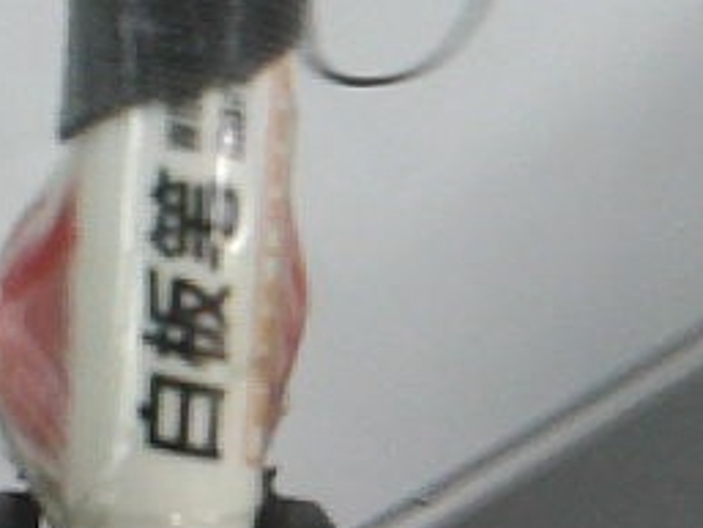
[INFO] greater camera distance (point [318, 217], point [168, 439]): Point [318, 217].
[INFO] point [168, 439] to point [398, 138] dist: 226 millimeters.
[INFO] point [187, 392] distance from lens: 98 millimeters.
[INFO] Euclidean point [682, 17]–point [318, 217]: 107 millimeters.
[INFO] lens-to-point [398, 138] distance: 319 millimeters.
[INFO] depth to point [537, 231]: 360 millimeters.
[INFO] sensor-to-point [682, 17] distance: 351 millimeters.
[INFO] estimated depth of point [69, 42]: 97 millimeters.
